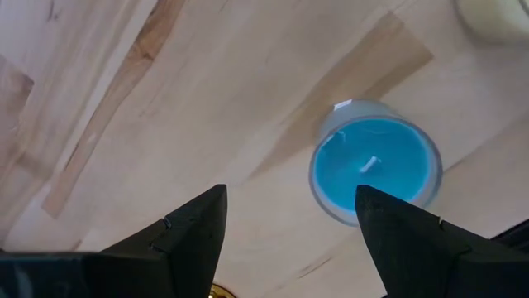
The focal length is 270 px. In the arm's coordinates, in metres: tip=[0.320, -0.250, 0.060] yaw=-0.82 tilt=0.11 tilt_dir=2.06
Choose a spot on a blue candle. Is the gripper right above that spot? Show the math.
Blue candle: at (375, 152)
Spot straight below the gripper: (293, 155)
Error right in the image: about 0.035 m
Error up in the image: about 0.017 m
Image right, in the arm's axes = (cos(yaw), sin(yaw)) = (cos(-0.82), sin(-0.82)) = (0.682, -0.731)
Image up, in the arm's axes = (-sin(yaw), cos(yaw)) = (0.731, 0.682)
Move = error right * image right + error up * image up = 0.035 * (0.682, -0.731) + 0.017 * (0.731, 0.682) = (0.036, -0.014) m
Target = tip + move = (0.320, -0.250) + (0.036, -0.014) = (0.356, -0.264) m
Length of the move = sqrt(0.036^2 + (-0.014)^2) = 0.039 m
Lined up (within 0.02 m)? 0.039 >= 0.02, so no
